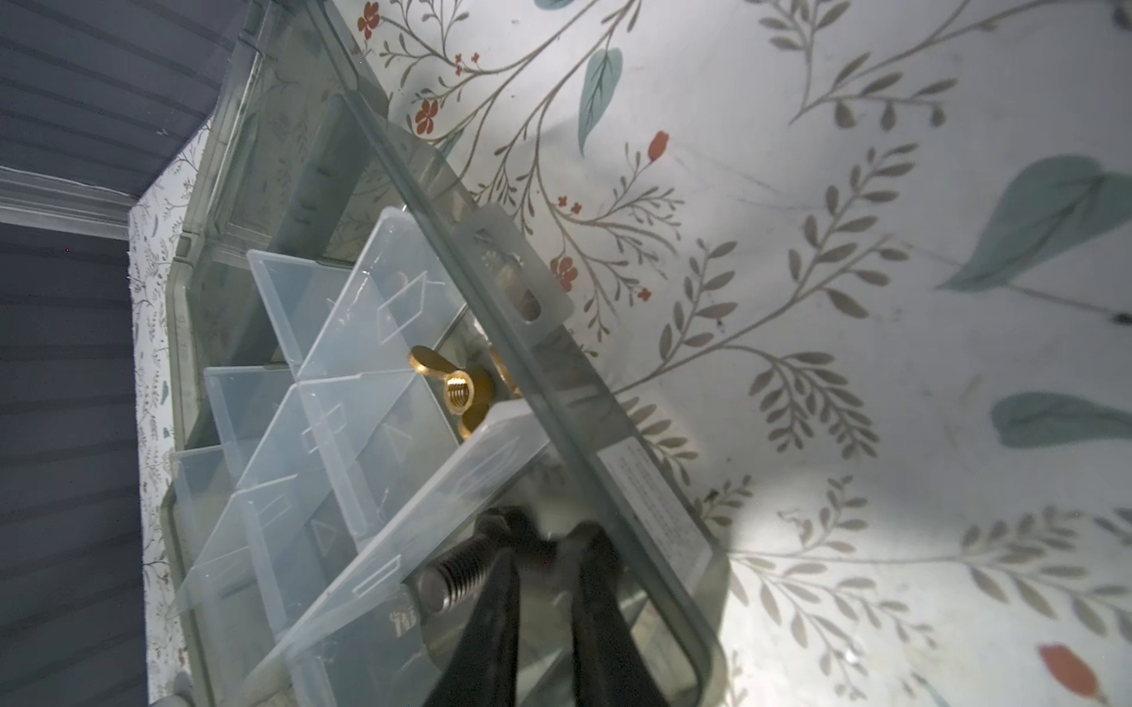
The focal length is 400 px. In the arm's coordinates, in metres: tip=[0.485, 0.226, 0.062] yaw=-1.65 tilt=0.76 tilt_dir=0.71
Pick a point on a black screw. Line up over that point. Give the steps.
Black screw: pixel (452, 580)
Spot straight below the gripper: (629, 511)
Gap right in the image: about -0.047 m
Gap up in the image: about -0.020 m
Image right, in the arm's axes = (cos(yaw), sin(yaw)) = (cos(-1.65), sin(-1.65)) = (-0.079, -0.997)
Image up, in the arm's axes = (-sin(yaw), cos(yaw)) = (0.997, -0.079)
Move = gap right * image right + gap up * image up = -0.047 * (-0.079, -0.997) + (-0.020) * (0.997, -0.079) = (-0.016, 0.048) m
New position = tip + move = (0.485, 0.226) + (-0.016, 0.048) = (0.469, 0.274) m
Distance to move = sqrt((-0.016)^2 + 0.048^2) = 0.051 m
Lined up already (within 0.02 m)? 0.051 >= 0.02, so no
